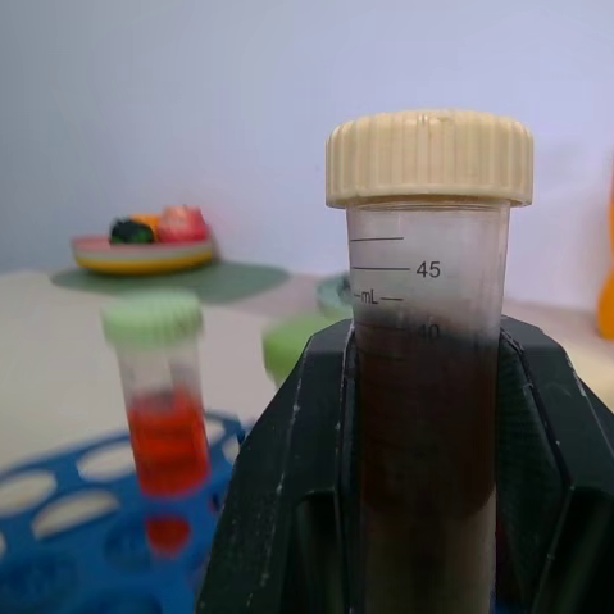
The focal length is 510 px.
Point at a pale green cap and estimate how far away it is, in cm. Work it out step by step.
Position in the image: (149, 319)
Edges: (103, 319), (201, 319)
Span in the image = 201 - 103 = 98 px
Physical span ≈ 3.3 cm
Distance from the camera = focal length · physical span / span in the image = 510 · 3.3 / 98 = 17.2 cm
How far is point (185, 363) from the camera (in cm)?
18.6
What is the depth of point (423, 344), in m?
0.08
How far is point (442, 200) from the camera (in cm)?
7.2
